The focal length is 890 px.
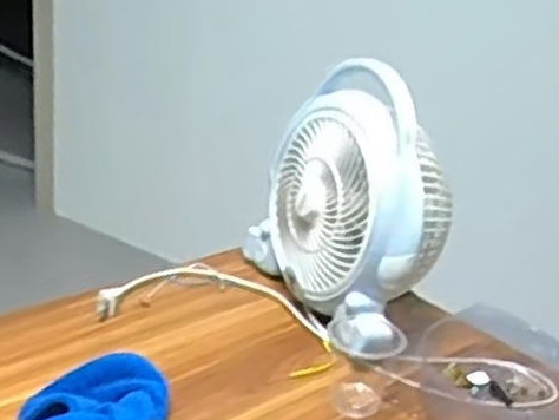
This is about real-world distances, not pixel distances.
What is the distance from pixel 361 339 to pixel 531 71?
46.9 cm

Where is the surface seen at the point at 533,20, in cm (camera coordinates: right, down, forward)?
(30.7, -22.7, 110.1)

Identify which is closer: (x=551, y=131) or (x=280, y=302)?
(x=280, y=302)

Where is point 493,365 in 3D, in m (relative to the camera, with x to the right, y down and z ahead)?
(0.217, 0.157, 0.889)

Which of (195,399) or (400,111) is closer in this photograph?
(195,399)

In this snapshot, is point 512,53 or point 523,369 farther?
point 512,53

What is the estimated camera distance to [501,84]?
3.955 feet

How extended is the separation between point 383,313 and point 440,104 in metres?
0.57

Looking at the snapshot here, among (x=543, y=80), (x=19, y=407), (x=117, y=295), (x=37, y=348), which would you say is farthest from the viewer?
(x=543, y=80)

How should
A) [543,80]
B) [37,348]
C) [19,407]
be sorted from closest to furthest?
[19,407] → [37,348] → [543,80]

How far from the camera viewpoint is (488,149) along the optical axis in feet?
4.30

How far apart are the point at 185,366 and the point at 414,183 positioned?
0.27 m

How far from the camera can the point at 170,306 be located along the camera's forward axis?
945mm

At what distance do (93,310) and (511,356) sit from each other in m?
0.43

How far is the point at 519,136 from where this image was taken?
1.26 meters

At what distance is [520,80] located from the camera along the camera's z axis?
3.841ft

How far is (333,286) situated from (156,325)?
7.27 inches

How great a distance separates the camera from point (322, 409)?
78.3cm

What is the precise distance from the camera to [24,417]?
0.70m

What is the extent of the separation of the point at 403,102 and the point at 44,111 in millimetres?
2183

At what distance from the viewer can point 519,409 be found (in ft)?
2.67

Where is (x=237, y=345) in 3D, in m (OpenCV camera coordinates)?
(-0.041, 0.133, 0.875)

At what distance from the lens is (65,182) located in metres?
2.88
